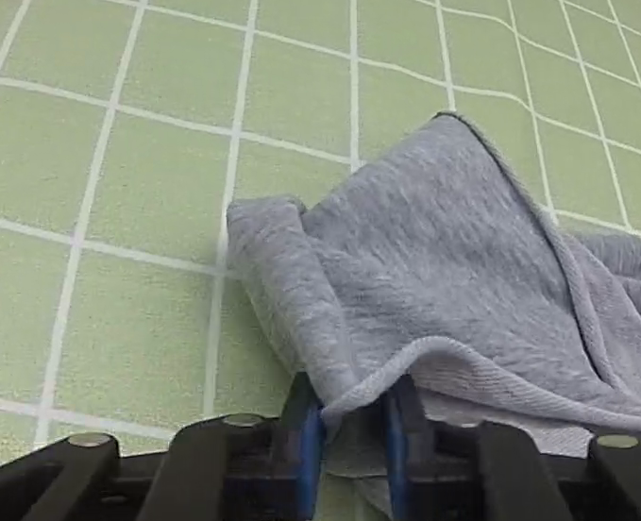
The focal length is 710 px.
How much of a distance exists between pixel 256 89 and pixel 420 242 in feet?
0.26

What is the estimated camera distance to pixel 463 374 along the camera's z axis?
15.8 centimetres

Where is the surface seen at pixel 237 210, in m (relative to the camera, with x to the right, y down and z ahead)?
(-0.020, -0.012, 0.170)

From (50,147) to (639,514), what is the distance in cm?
16.8

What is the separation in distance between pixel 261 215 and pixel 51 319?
0.06 metres

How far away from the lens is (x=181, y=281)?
7.01 inches

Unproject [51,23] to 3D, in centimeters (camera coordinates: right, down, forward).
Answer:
(-8.6, -7.4, 20.3)

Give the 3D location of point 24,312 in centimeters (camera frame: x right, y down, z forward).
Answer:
(-7.1, 1.3, 15.9)

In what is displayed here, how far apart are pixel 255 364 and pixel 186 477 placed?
0.289 ft

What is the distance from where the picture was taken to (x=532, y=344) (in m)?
0.17

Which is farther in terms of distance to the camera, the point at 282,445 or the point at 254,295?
the point at 254,295

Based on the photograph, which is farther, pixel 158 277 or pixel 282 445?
pixel 158 277

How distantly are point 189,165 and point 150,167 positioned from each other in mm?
11

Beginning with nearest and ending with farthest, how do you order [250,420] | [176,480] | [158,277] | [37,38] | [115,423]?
[176,480] → [250,420] → [115,423] → [158,277] → [37,38]

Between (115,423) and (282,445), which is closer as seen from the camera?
(282,445)

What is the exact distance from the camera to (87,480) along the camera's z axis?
0.275ft

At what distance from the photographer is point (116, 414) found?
0.15 metres

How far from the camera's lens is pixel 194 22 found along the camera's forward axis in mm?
224

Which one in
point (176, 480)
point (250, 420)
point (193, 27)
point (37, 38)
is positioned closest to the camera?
point (176, 480)

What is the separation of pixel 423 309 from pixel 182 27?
12.6 centimetres

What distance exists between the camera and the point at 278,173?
0.21 metres

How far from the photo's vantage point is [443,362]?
0.15 m

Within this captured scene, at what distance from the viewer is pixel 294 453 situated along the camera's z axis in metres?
0.10
